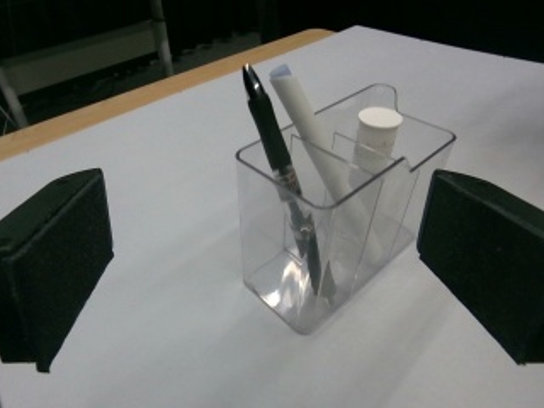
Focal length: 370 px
From this vantage point, how far off is point (342, 301)?
about 230mm
Estimate the distance between the camera and point (60, 68).
about 1485mm
Which is nearer in depth, point (485, 31) or point (342, 155)?
point (342, 155)
